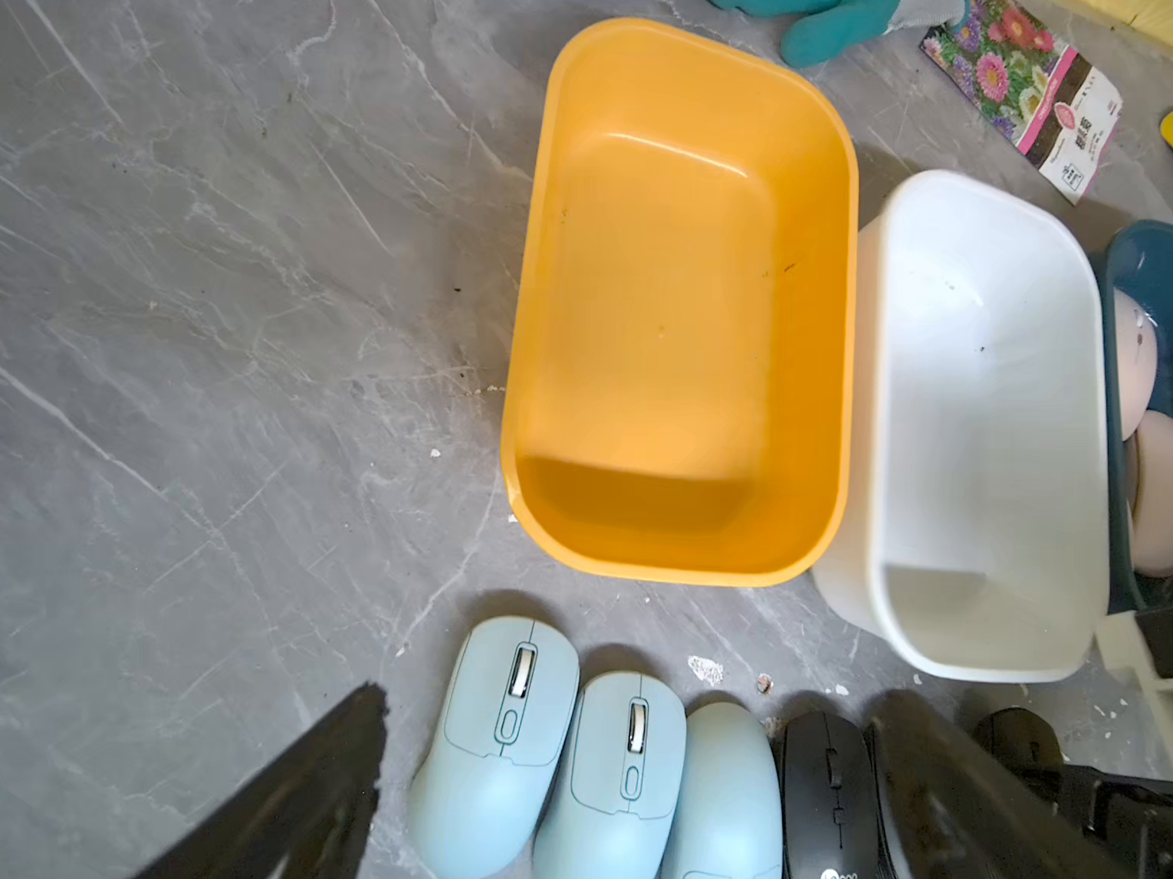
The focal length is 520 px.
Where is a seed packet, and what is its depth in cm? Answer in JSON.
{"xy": [1033, 85], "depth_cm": 40.8}
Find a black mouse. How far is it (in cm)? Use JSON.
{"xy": [829, 781], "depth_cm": 27.0}
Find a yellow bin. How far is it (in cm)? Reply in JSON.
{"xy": [680, 362], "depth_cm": 29.7}
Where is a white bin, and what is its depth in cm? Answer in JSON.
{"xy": [961, 564], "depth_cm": 33.1}
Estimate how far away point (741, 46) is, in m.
0.339
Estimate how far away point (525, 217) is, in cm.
28.8
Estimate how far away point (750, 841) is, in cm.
24.0
